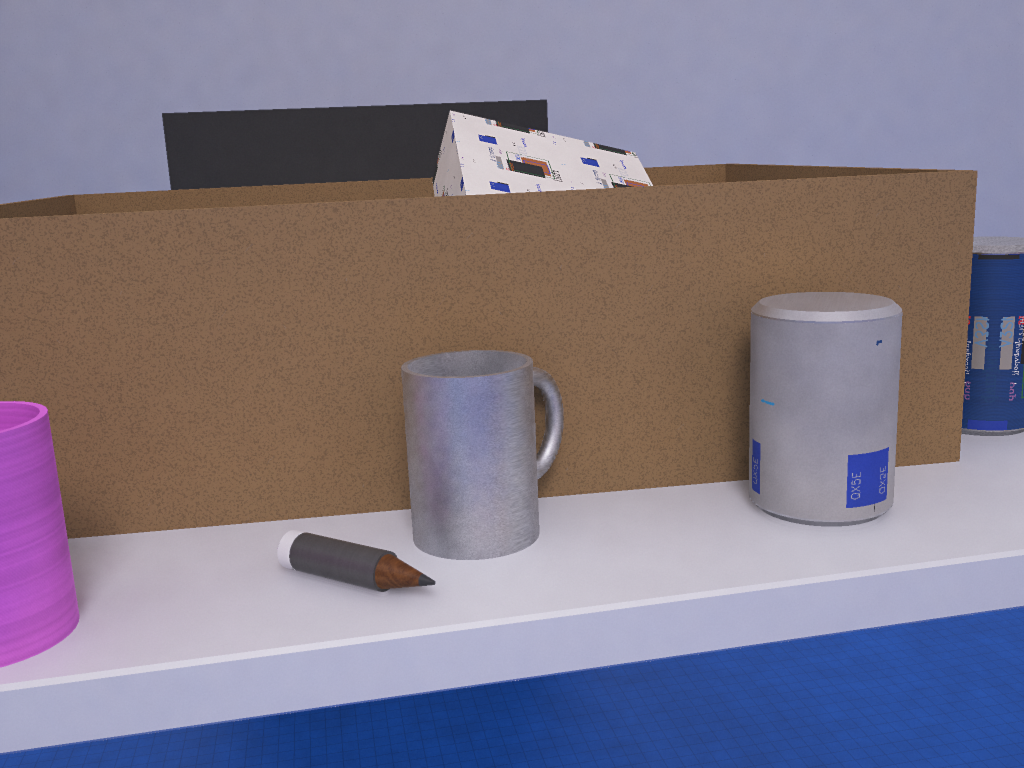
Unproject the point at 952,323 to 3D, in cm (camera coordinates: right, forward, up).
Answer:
(25.4, 57.7, 3.5)

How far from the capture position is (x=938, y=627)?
216.8 cm

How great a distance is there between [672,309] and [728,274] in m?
0.036

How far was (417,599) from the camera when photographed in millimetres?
446

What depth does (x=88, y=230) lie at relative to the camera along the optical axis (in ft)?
1.652

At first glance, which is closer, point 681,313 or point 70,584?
point 70,584

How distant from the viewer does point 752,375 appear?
522 mm

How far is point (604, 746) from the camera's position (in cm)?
179.3

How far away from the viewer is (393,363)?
539 mm

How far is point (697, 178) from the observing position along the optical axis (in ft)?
3.071

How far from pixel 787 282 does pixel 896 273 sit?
0.064 m

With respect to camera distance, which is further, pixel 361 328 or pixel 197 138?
pixel 197 138

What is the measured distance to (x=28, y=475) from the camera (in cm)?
40.1

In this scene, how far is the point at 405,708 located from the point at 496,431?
160.3 centimetres

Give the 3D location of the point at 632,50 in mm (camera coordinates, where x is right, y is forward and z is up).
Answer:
(349, 2899, 965)

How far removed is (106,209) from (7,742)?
58.4 centimetres

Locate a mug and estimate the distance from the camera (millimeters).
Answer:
(477, 451), 473 millimeters

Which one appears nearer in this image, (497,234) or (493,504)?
(493,504)
